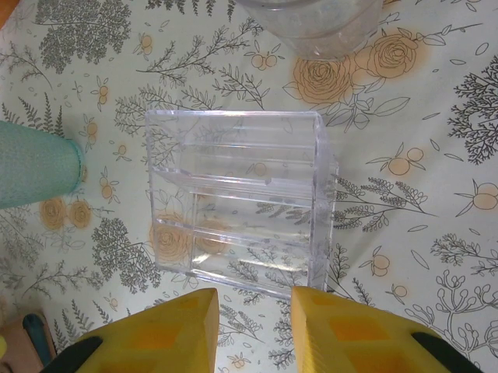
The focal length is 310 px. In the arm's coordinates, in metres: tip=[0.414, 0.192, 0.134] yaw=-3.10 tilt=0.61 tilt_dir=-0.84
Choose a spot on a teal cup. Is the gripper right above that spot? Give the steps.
Teal cup: at (34, 166)
Spot straight below the gripper: (323, 243)
Error right in the image: about -0.218 m
Error up in the image: about 0.056 m
Image right, in the arm's axes = (cos(yaw), sin(yaw)) = (cos(-3.10), sin(-3.10)) = (-0.999, -0.042)
Image up, in the arm's axes = (-sin(yaw), cos(yaw)) = (0.042, -0.999)
Move = error right * image right + error up * image up = -0.218 * (-0.999, -0.042) + 0.056 * (0.042, -0.999) = (0.220, -0.047) m
Goal = tip + move = (0.414, 0.192) + (0.220, -0.047) = (0.634, 0.145) m
Length of the move = sqrt(0.220^2 + (-0.047)^2) = 0.225 m
Lined up (within 0.02 m)? 0.225 >= 0.02, so no
